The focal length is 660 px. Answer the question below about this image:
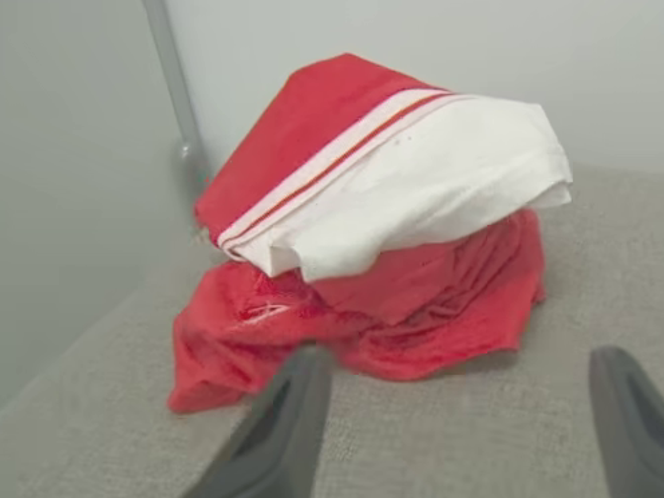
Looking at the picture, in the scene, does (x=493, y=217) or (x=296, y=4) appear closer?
(x=493, y=217)

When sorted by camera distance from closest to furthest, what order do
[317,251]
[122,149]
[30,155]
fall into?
[317,251] → [30,155] → [122,149]

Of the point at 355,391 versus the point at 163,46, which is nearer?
the point at 355,391

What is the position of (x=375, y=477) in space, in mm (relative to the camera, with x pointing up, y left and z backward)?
(-81, -14, -229)

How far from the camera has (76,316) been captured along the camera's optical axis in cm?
70.4

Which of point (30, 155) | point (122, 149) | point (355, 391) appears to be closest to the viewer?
point (355, 391)

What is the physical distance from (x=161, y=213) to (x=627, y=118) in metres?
0.510

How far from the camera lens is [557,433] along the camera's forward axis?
0.227 m

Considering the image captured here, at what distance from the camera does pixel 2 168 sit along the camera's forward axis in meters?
0.620

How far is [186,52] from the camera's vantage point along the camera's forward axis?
785mm

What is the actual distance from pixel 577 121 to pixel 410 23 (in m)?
0.184

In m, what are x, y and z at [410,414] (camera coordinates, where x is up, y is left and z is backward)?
(-0.064, -0.029, -0.251)

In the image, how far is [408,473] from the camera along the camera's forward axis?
0.228 metres

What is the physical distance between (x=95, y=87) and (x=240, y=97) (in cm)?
14.9

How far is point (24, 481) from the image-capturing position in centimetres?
27.4

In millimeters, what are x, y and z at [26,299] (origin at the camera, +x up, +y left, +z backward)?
(-48, 268, -652)

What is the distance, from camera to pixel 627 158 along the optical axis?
1.976 ft

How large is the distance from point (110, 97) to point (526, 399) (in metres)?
0.589

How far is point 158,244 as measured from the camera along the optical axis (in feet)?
2.606

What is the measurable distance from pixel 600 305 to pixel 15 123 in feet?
1.735

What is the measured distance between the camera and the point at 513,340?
0.826ft

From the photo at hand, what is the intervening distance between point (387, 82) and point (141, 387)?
17.3cm
